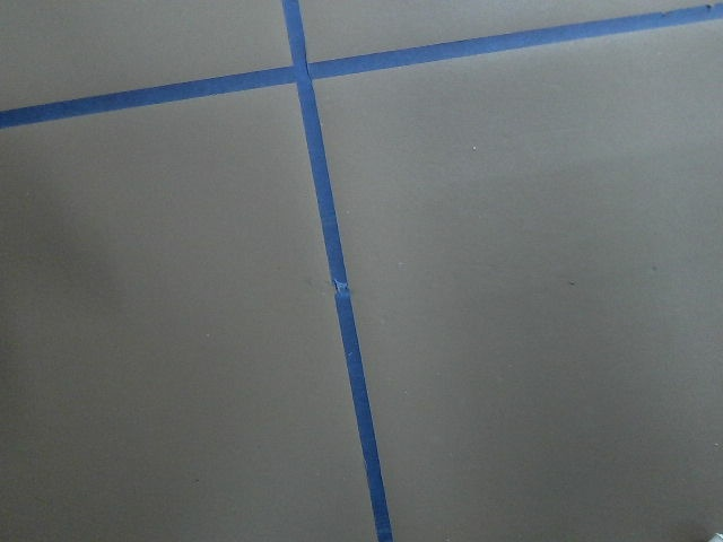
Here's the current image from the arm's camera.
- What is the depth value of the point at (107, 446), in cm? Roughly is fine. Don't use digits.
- thirty-three centimetres
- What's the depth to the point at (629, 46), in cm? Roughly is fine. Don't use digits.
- thirty-three centimetres
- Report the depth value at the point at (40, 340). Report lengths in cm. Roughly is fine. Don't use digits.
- thirty-two centimetres
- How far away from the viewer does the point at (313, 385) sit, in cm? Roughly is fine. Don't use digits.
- thirty-four centimetres
